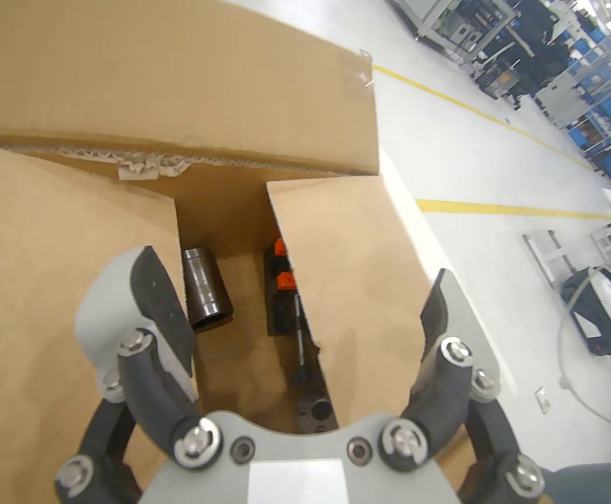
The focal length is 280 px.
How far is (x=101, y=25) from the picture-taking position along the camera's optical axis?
15.9cm

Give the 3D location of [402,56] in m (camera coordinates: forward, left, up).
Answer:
(2.953, -1.046, 2.106)

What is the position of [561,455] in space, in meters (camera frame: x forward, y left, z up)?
(1.391, -1.423, -1.132)

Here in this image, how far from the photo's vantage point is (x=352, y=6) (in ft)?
9.78

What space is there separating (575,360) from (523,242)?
1003 mm

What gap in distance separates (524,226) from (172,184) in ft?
10.48

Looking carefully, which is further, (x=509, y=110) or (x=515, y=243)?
(x=509, y=110)

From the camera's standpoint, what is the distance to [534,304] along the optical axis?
1986 millimetres

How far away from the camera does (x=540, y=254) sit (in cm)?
236.8

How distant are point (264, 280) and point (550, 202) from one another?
4.22 meters

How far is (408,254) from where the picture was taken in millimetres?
251

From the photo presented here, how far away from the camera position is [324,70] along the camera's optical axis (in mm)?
253

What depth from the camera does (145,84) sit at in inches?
6.75

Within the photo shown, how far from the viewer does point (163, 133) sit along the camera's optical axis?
6.91 inches

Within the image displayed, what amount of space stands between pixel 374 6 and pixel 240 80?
14.477 ft

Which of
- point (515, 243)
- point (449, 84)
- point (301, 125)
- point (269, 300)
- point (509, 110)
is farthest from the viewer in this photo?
point (509, 110)

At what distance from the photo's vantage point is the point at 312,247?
9.04 inches

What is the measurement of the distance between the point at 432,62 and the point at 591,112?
16.554 ft

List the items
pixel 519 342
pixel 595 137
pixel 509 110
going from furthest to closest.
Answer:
pixel 595 137
pixel 509 110
pixel 519 342

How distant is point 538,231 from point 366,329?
3.32 meters

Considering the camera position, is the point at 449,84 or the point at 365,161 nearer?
the point at 365,161

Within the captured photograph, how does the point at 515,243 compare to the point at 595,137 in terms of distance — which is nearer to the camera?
the point at 515,243

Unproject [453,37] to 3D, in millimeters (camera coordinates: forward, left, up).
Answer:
(3641, -2014, 2912)
